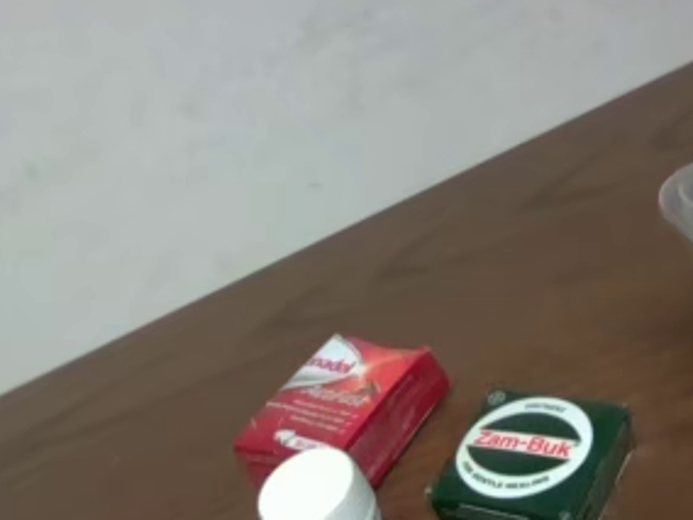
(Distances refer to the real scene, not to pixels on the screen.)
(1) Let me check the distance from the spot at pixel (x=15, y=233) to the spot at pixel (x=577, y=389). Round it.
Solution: Around 45 cm, point to point.
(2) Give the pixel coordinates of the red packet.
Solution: (x=342, y=408)
